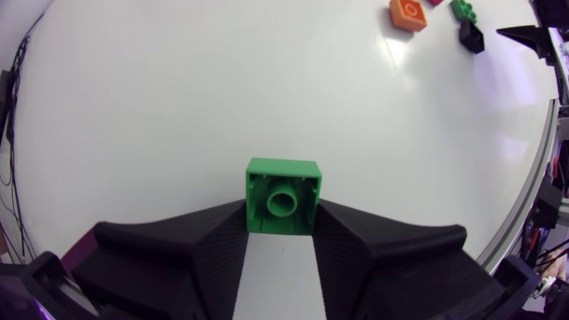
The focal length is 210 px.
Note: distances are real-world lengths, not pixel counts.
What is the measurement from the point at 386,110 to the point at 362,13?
0.327 feet

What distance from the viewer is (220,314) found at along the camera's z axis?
2.37 inches

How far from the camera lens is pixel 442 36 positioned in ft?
0.53

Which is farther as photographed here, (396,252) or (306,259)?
(306,259)

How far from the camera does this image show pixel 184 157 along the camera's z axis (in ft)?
0.53

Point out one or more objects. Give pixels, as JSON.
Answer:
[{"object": "small green duplo brick", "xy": [284, 192]}]

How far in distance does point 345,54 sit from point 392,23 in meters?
0.07

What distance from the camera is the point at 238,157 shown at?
163 mm

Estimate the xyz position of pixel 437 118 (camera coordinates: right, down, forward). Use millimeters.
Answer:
(151, -38, 165)

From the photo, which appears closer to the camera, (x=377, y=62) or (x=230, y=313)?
(x=230, y=313)

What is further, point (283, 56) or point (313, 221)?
point (283, 56)

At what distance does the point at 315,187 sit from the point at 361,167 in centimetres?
8.4

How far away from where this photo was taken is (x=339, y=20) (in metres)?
0.16

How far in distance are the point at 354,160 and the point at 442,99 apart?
120mm

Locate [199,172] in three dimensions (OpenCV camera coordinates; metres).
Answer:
(-0.069, 0.011, 0.163)

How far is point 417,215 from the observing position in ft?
0.56

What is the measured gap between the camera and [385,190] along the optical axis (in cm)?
16.8

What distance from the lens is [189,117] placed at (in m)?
0.16
